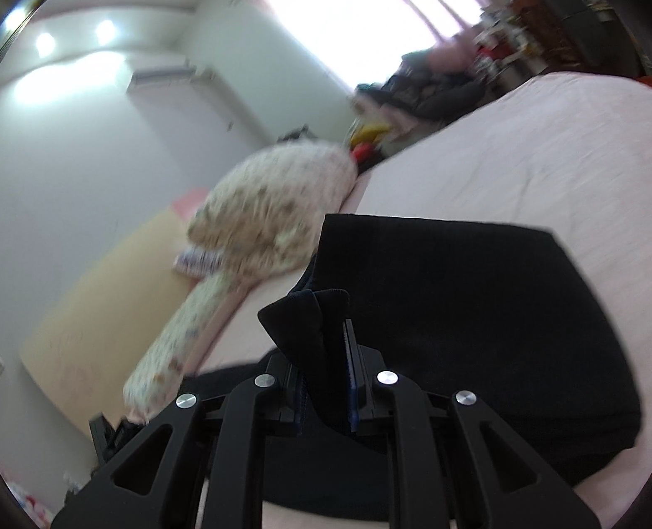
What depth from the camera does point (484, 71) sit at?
3.493 ft

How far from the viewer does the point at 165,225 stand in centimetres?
118.4

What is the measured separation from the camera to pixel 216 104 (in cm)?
205.4

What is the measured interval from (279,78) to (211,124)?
0.768 metres

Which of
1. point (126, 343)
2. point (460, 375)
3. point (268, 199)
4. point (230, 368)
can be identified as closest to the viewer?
point (460, 375)

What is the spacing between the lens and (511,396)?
98 millimetres

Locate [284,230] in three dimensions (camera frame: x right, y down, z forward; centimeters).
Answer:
(-11.3, -9.2, 69.5)

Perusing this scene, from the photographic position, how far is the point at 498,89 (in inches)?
42.43

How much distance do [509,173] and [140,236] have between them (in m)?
1.454

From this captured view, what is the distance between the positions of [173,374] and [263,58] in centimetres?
260.2

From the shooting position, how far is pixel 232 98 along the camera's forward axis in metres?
2.126

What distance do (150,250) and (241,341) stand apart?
0.848 metres

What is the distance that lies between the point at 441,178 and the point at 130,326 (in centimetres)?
124.7

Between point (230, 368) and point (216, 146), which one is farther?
point (216, 146)

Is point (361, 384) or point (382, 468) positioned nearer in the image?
point (361, 384)

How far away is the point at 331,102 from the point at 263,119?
71.0 centimetres

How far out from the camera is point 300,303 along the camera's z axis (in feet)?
0.280

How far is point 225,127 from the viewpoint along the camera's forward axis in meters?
2.046

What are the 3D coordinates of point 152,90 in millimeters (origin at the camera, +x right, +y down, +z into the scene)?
(-1503, -1511, 1454)

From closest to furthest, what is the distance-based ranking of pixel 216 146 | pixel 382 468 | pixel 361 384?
pixel 361 384 < pixel 382 468 < pixel 216 146

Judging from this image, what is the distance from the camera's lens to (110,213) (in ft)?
3.328

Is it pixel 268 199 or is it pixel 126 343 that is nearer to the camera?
pixel 268 199

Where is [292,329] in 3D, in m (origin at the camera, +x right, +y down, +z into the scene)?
(-0.011, 0.022, 0.084)
